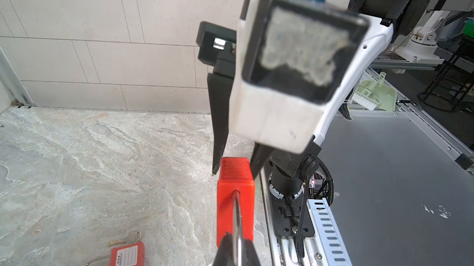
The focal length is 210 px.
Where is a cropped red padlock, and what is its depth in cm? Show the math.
Pixel: (236, 179)
Opposite edges: (216, 201), (254, 203)
Size in the image = √((254 - 216)² + (203 - 201)²) = 38 px
True size ≈ 2.0 cm
Depth = focal length × true size / size in the image = 210 × 2.0 / 38 = 11.1 cm
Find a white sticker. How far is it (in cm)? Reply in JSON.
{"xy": [126, 258], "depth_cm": 32.1}
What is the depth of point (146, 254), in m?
0.346
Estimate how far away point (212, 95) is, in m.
0.146
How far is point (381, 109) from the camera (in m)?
0.709
